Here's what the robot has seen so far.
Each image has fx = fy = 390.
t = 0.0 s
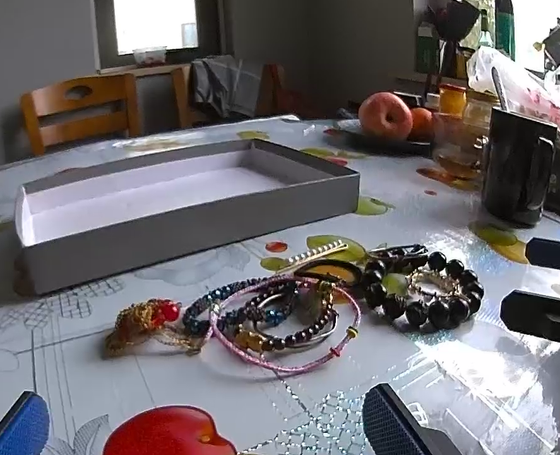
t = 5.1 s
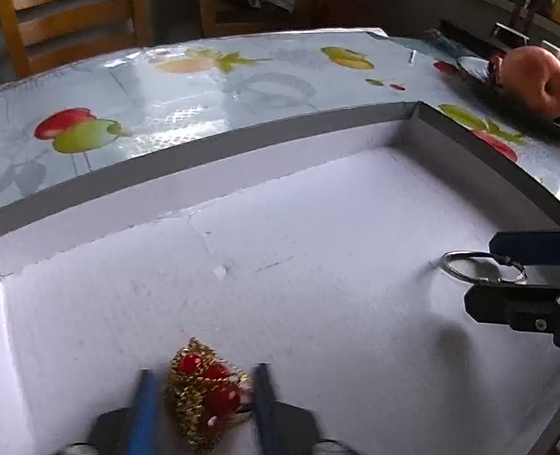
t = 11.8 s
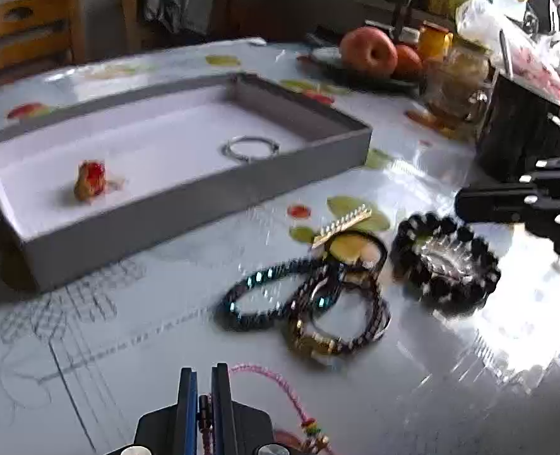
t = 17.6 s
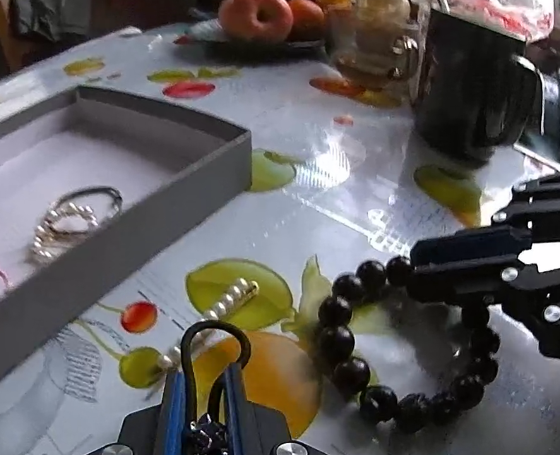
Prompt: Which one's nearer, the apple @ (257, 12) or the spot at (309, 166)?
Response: For the apple @ (257, 12) versus the spot at (309, 166), closer to the camera is the spot at (309, 166).

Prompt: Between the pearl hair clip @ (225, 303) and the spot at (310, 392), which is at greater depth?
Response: In this photo, of the pearl hair clip @ (225, 303) and the spot at (310, 392), the more distant one is the pearl hair clip @ (225, 303).

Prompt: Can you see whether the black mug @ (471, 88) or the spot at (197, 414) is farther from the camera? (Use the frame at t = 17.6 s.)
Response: Of the pair the black mug @ (471, 88) and the spot at (197, 414), the one farther out is the black mug @ (471, 88).

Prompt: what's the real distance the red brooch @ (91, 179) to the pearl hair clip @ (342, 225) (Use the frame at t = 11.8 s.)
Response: Straight-line distance, the red brooch @ (91, 179) to the pearl hair clip @ (342, 225): 180 millimeters.

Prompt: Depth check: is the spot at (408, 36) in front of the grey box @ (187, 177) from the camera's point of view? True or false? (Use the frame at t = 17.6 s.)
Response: False

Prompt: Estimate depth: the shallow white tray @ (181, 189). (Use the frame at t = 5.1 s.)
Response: The distance between the lens and the shallow white tray @ (181, 189) is 193 millimeters.

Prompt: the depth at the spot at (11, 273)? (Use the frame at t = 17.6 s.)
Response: The z-distance from the camera to the spot at (11, 273) is 170 millimeters.

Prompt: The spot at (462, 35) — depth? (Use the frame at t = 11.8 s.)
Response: The camera's distance to the spot at (462, 35) comes out to 553 millimeters.

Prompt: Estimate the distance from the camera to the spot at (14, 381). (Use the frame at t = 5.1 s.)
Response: From the look of it, the spot at (14, 381) is 114 millimeters from the camera.

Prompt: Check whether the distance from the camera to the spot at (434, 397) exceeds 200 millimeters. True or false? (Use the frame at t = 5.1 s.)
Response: False

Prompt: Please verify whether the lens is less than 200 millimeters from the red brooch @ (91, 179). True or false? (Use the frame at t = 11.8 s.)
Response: False

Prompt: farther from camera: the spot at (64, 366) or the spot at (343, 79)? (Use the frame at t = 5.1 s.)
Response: Comparing how far the spot at (64, 366) and the spot at (343, 79) are from the camera, the farther is the spot at (343, 79).

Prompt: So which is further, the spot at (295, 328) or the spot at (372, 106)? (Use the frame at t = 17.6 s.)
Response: Of the spot at (295, 328) and the spot at (372, 106), the one farther from the camera is the spot at (372, 106).

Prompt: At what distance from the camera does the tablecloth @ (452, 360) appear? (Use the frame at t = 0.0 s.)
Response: The distance between the lens and the tablecloth @ (452, 360) is 188 millimeters.

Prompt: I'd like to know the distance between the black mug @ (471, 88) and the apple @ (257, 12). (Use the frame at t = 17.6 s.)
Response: The actual distance between the black mug @ (471, 88) and the apple @ (257, 12) is close to 283 millimeters.

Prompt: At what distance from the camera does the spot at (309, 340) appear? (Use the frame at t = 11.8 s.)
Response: The spot at (309, 340) has a depth from the camera of 182 millimeters.

